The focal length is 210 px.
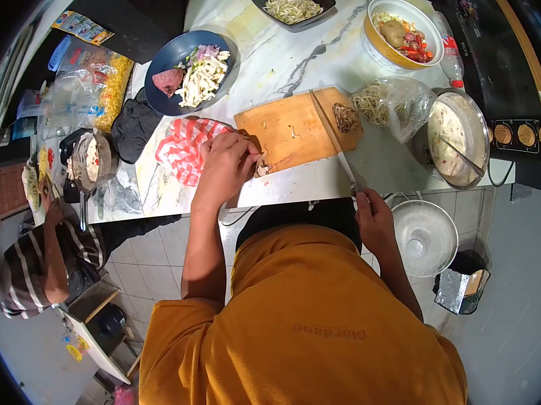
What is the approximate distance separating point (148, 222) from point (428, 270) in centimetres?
164.8

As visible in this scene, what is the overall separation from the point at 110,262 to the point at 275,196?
7.369 feet

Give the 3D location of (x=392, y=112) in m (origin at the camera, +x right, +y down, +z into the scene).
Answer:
(0.173, -0.132, 0.242)

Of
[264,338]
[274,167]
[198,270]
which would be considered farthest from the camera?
[274,167]

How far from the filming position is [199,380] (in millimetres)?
138

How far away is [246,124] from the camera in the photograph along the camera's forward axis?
0.379 metres

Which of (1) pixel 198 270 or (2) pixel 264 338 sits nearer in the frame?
(2) pixel 264 338

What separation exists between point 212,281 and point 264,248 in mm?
126

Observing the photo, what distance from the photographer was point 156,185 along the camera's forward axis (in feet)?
1.436

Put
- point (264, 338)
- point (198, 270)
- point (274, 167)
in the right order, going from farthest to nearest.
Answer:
point (274, 167)
point (198, 270)
point (264, 338)

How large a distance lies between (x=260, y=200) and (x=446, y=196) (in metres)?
2.629

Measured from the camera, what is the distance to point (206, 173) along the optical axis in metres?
0.328

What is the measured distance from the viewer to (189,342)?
18.1 cm

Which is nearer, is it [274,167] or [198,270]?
[198,270]

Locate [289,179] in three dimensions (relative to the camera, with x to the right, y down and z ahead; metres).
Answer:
(0.038, -0.045, 0.410)

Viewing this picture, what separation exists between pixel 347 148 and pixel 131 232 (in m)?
1.120

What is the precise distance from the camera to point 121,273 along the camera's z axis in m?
1.709

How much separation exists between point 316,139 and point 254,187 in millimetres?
155

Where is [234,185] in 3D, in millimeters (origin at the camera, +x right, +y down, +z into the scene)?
(-58, -27, 330)

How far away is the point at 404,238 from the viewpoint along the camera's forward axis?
3.251 feet

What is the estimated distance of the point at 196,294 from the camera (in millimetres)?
336

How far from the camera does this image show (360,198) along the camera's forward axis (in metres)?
0.334
